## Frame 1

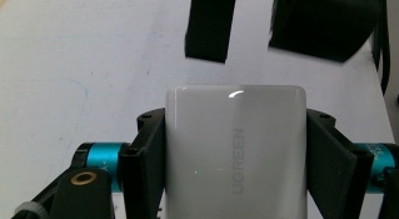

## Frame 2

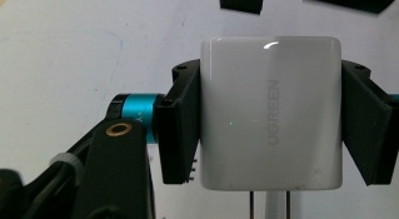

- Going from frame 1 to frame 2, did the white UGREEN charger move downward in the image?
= no
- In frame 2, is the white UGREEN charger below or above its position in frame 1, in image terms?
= above
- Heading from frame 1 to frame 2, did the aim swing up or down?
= down
